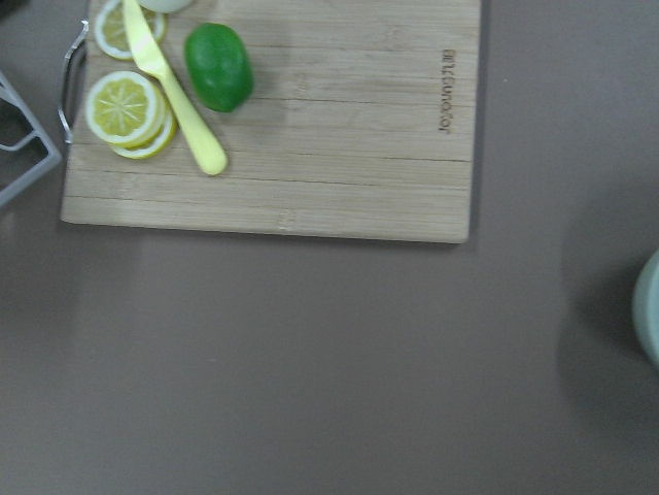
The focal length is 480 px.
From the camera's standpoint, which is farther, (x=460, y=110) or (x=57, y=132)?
(x=57, y=132)

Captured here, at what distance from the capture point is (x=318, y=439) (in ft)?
1.253

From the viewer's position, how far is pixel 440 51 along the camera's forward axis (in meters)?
0.391

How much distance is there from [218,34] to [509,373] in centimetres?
34.4

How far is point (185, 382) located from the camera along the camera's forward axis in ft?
1.279

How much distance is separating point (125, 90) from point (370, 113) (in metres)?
0.196

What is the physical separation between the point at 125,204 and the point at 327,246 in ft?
0.550

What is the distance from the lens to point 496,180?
0.395 metres

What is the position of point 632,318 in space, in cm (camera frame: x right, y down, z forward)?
(24.1, 5.4, 38.1)

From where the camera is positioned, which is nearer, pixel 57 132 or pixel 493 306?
pixel 493 306

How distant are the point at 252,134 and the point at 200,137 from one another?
0.136 ft

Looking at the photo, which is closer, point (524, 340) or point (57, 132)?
point (524, 340)

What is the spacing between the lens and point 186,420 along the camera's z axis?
0.387 meters

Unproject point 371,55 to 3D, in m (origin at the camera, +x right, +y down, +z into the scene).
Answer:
(0.034, -0.160, 0.393)

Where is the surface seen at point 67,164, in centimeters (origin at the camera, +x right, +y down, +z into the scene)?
(-22.5, -7.3, 40.9)

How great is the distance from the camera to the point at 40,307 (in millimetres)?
399

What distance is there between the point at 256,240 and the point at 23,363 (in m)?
0.219

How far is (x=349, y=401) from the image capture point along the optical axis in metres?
0.384

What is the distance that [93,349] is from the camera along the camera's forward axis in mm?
395

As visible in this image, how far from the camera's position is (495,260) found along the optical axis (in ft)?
1.277

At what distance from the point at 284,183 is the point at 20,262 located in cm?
23.5
